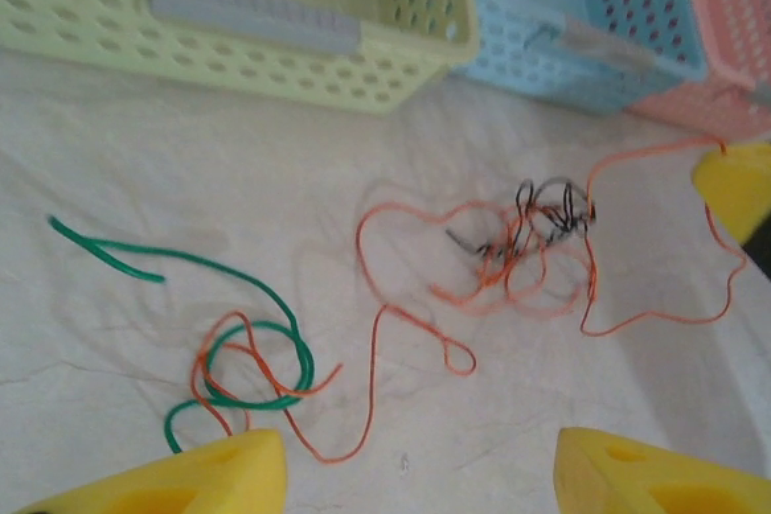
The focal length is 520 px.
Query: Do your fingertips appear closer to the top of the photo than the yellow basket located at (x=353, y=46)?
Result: no
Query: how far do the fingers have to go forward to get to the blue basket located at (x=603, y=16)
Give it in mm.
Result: 412 millimeters
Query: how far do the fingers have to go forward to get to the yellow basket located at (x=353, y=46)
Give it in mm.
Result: 166 millimeters
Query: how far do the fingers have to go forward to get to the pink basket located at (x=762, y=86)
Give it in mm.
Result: 350 millimeters
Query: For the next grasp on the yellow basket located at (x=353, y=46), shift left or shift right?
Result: left
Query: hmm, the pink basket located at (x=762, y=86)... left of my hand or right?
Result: right
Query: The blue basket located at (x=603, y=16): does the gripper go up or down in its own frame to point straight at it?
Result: up
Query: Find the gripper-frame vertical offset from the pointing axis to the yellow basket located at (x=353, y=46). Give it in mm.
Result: 57 millimeters up
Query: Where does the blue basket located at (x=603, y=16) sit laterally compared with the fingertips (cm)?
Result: 15.9 centimeters to the right
